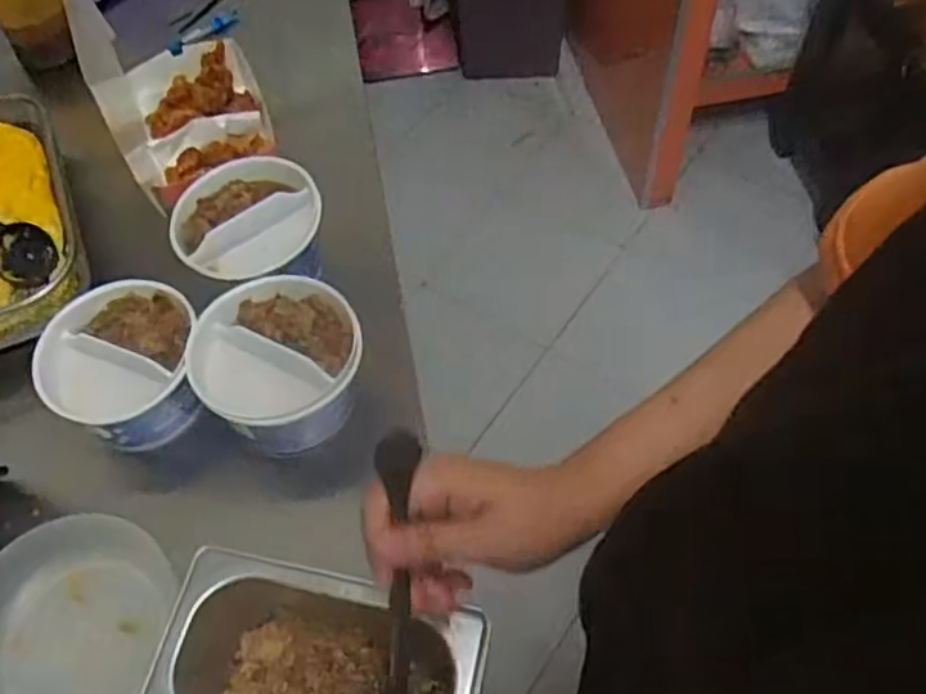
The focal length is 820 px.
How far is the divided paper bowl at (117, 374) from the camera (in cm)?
65.0
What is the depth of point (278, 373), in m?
0.59
